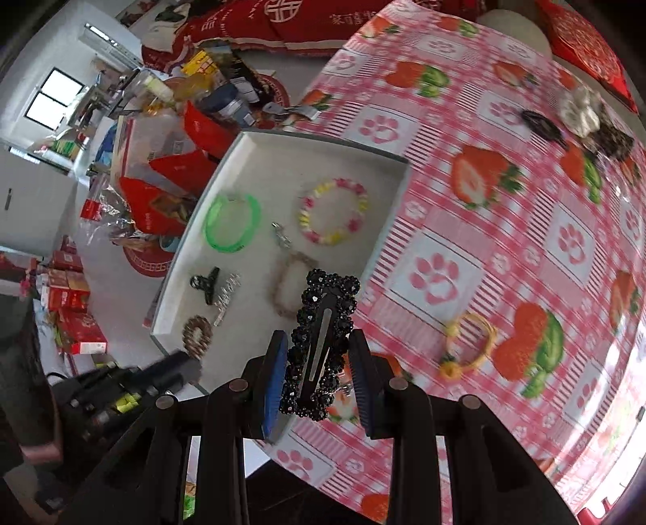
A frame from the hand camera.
the point at <387, 106> z distance from camera:
0.244 metres
depth margin the point at <147, 161> over the point at <329, 127>:
0.251 metres
depth reading for the point at <416, 415>:
0.061 metres
farther item, the point at <156, 238> vs the point at <457, 85>:
The point at <156, 238>
distance camera to the point at <436, 379>:
0.191 metres
